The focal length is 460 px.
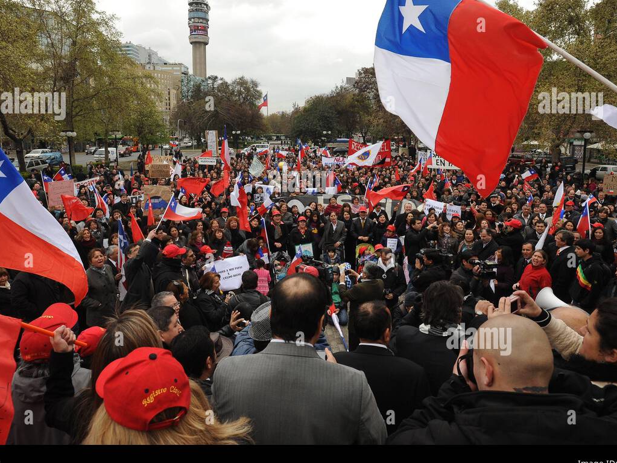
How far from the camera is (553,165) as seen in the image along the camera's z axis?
26811 millimetres

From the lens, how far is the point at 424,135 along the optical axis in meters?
3.91

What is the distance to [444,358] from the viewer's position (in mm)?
3222

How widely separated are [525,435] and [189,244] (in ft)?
23.6

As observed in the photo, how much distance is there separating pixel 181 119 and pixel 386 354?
234 feet

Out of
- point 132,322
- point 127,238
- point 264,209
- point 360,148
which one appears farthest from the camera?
point 360,148

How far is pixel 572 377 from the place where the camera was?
6.87ft

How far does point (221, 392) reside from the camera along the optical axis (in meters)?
2.19

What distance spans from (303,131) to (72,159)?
143 ft

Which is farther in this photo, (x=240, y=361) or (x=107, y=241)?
(x=107, y=241)

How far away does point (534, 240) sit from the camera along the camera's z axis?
885 cm

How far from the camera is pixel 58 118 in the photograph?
2496 cm

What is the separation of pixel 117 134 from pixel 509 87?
39679 mm

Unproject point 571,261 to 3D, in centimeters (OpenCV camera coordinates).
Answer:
(374, 41, 659)

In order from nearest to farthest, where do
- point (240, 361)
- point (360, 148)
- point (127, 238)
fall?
point (240, 361) → point (127, 238) → point (360, 148)

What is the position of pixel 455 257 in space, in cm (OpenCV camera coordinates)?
(271, 47, 853)

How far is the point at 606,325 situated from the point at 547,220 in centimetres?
987

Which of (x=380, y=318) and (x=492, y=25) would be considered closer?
(x=380, y=318)

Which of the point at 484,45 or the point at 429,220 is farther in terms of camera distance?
the point at 429,220

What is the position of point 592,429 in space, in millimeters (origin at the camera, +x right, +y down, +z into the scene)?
(1017, 707, 1689)

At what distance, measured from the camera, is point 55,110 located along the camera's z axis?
81.5 ft

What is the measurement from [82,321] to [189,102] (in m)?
72.1

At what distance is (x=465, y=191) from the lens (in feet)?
54.0
